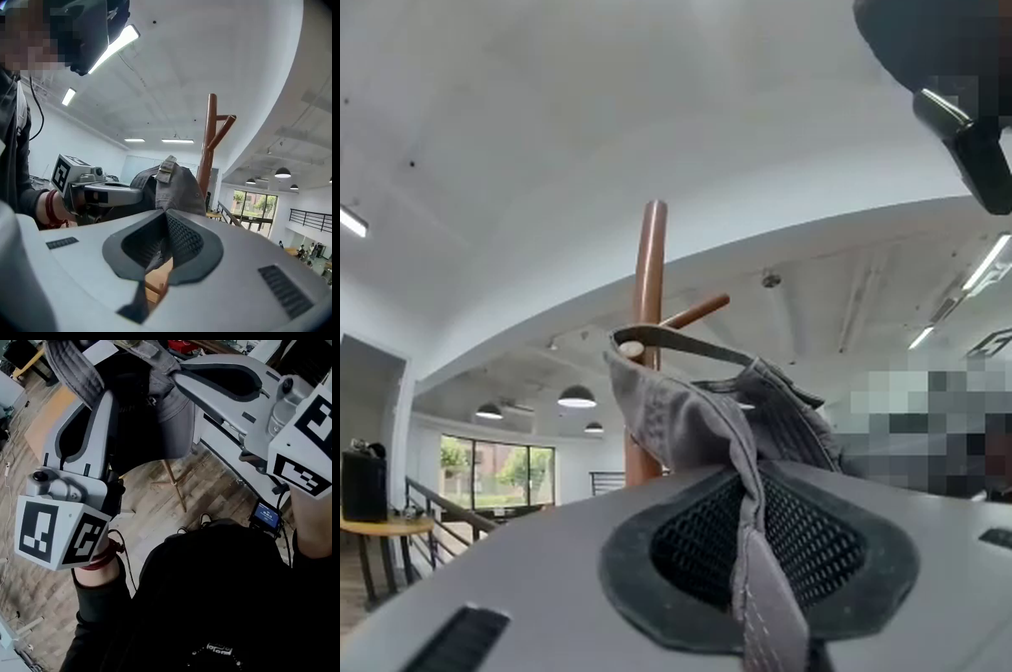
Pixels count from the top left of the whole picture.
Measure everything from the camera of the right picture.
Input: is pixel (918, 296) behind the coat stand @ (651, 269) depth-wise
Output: yes
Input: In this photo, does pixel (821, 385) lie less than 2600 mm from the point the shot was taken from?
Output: no
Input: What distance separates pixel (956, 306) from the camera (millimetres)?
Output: roughly 2196 mm
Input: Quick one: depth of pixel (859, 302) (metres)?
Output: roughly 3.369 m
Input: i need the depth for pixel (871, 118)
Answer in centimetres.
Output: roughly 84.4 cm
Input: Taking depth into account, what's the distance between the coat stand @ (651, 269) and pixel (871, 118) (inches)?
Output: roughly 63.6 in
